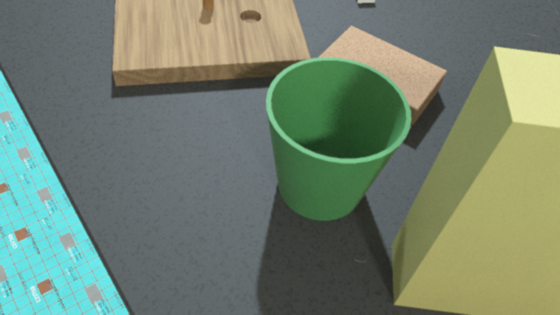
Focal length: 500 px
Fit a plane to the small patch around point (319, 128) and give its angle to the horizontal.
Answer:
81°
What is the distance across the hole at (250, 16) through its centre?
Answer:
2cm
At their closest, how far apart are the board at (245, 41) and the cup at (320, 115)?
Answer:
9cm
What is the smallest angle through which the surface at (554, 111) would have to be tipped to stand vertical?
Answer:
90°
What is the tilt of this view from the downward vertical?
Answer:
38°
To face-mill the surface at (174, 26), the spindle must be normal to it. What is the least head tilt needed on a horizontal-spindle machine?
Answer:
90°
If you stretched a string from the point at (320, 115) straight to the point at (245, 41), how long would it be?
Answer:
12cm
